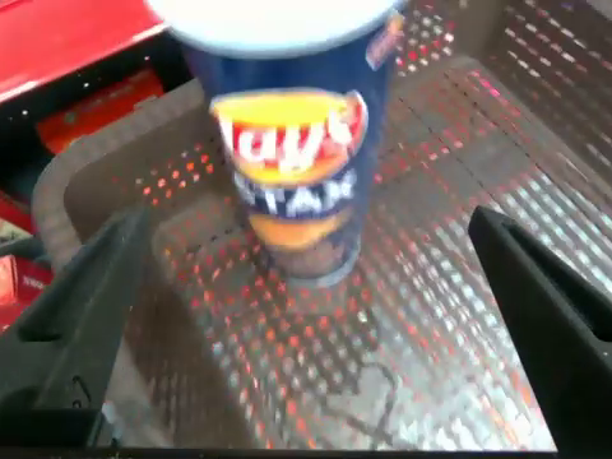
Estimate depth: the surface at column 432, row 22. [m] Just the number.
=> 0.274
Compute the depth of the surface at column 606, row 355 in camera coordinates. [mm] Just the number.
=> 76
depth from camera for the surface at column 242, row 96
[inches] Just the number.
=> 3.8
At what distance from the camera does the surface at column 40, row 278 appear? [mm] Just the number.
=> 475
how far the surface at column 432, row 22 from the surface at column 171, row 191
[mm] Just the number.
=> 201
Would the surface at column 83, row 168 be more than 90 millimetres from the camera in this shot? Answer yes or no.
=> Yes
